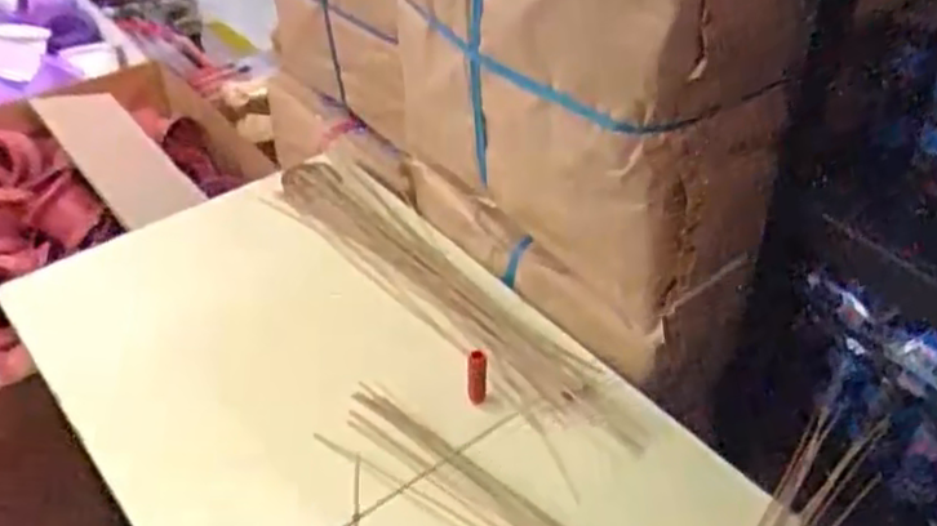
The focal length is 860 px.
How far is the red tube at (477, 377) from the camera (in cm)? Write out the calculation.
Edge pixels: (477, 349), (477, 405)
Actual size: about 5.2 cm
Apparent size = 405 - 349 = 56 px
Distance from the camera = focal length * actual size / apparent size = 860 * 5.2 / 56 = 79.9 cm
